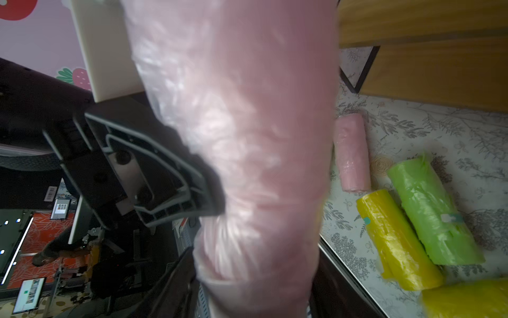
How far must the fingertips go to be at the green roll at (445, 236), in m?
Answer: 0.292 m
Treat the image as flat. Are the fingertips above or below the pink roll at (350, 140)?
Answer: Below
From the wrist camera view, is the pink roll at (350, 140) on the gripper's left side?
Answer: No
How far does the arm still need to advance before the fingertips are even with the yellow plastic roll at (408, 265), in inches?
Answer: 4.0 in
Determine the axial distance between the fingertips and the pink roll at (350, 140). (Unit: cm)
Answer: 25.8 cm
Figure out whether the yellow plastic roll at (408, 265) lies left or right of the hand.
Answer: Right
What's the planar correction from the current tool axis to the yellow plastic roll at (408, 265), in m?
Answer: Right by 0.223 m, then down by 0.155 m
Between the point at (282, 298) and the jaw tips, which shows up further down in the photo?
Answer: The point at (282, 298)
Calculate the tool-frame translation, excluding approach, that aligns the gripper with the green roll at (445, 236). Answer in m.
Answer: Right by 0.253 m, then down by 0.103 m
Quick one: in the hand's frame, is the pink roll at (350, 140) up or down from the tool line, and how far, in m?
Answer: Down by 0.041 m
